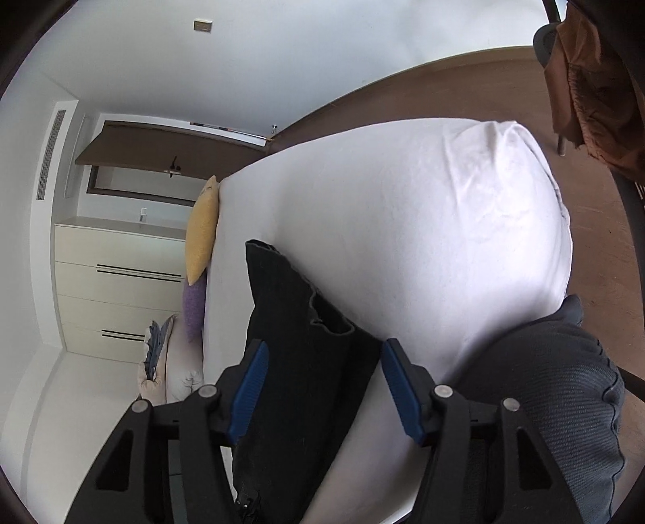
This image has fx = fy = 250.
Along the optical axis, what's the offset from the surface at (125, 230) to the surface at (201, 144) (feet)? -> 1.3ft
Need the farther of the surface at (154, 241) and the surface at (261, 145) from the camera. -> the surface at (261, 145)
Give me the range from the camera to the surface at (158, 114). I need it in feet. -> 7.2ft
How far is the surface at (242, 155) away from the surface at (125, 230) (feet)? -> 5.8ft
